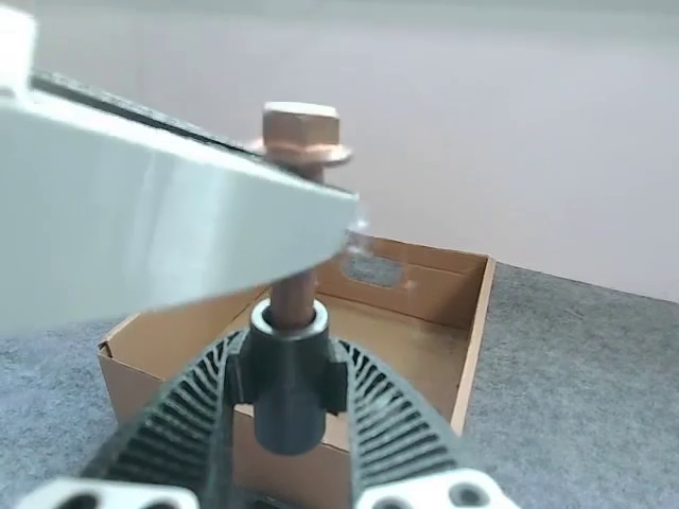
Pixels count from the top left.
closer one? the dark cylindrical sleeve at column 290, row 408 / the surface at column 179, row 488 the surface at column 179, row 488
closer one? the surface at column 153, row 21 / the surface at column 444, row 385 the surface at column 444, row 385
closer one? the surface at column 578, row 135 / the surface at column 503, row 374 the surface at column 503, row 374
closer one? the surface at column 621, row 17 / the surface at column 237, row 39 the surface at column 621, row 17
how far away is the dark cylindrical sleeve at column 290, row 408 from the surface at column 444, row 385 about 24.4 centimeters
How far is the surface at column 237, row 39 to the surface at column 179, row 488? about 49.6 centimeters
